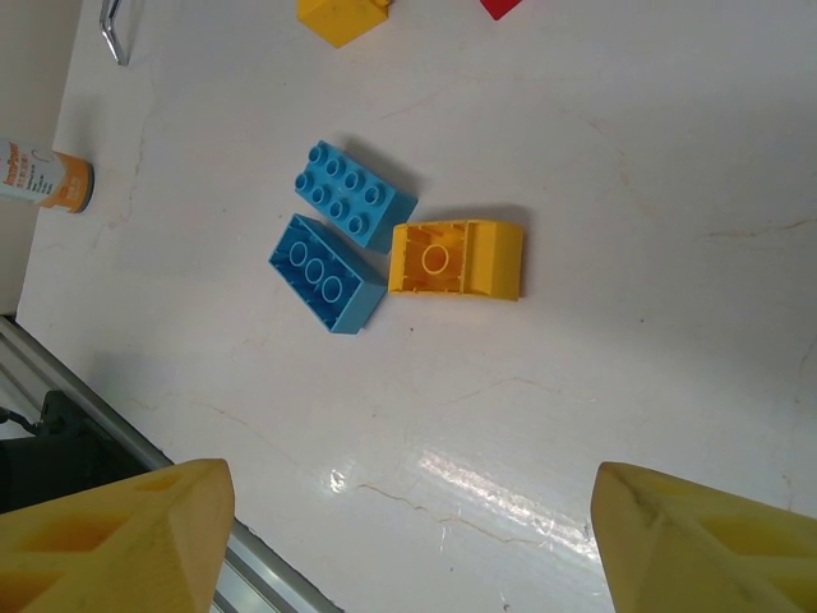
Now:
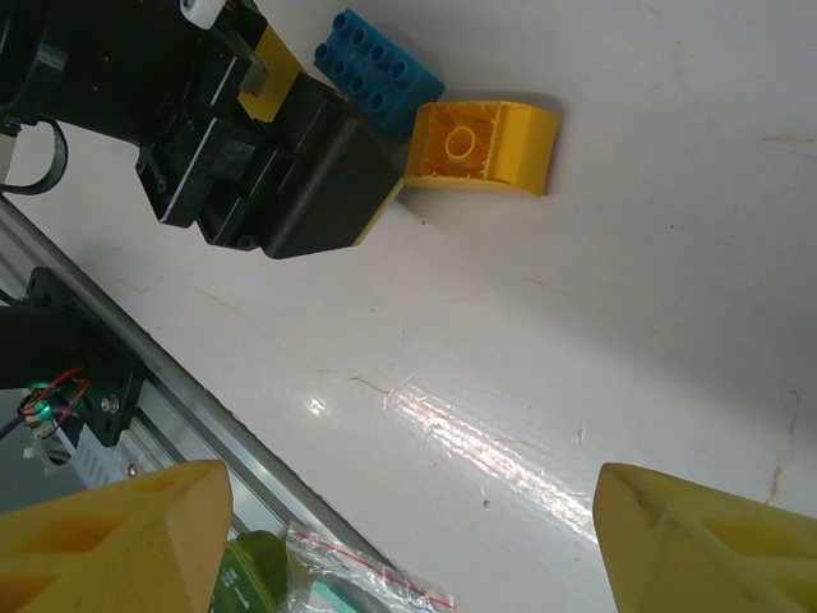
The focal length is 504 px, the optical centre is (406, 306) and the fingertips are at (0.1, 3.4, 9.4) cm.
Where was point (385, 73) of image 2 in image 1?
[360, 199]
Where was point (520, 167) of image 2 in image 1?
[493, 278]
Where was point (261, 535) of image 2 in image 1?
out of view
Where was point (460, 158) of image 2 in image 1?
[436, 274]
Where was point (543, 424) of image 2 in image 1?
[550, 523]
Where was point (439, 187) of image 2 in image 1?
[422, 299]
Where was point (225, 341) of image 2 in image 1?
[235, 454]
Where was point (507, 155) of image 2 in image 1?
[480, 268]
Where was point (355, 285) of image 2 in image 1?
[355, 393]
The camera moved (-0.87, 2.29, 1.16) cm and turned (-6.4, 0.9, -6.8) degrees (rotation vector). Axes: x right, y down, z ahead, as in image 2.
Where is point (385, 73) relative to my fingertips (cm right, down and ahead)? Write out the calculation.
Match in image 1: (360, 199)
Lens distortion: small
With the camera's turn undone = (360, 199) rotated by (6.4, -0.9, 6.8) degrees = (367, 133)
Shift in y = 133 - 73 = 60 px
Pixels from centre = 133 - 306 = -173 px
Depth = (focal length * move down - pixels from centre * move ahead) / shift = (504 * 2.29 - (-173) * 1.16) / 60 = (1154.16 - (-200.68)) / 60 = 1354.84 / 60 = 22.6 cm
Right of the camera = (x - centre x) * depth / focal length = (385 - 406) * 22.6 / 504 = -0.9 cm
Down from the camera = (y - centre y) * depth / focal length = (73 - 306) * 22.6 / 504 = -10.4 cm
From the fingertips = (right, down, depth) - fingertips = (-0.9, -10.4, 22.6) - (0.1, 3.4, 9.4) = (-1.0, -13.8, 13.2) cm
Between the fingers? no
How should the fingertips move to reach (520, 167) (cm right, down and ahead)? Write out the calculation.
Match in image 1: (493, 278)
Lens distortion: small
With the camera's turn undone = (493, 278) rotated by (6.4, -0.9, 6.8) degrees = (492, 231)
Shift in y = 231 - 167 = 64 px
Pixels from centre = 231 - 306 = -75 px
Depth = (focal length * move down - pixels from centre * move ahead) / shift = (504 * 2.29 - (-75) * 1.16) / 64 = (1154.16 - (-87)) / 64 = 1241.16 / 64 = 19.4 cm
Right of the camera = (x - centre x) * depth / focal length = (520 - 406) * 19.4 / 504 = 4.4 cm
Down from the camera = (y - centre y) * depth / focal length = (167 - 306) * 19.4 / 504 = -5.4 cm
From the fingertips = (right, down, depth) - fingertips = (4.4, -5.4, 19.4) - (0.1, 3.4, 9.4) = (4.3, -8.8, 10.0) cm
Between the fingers? no
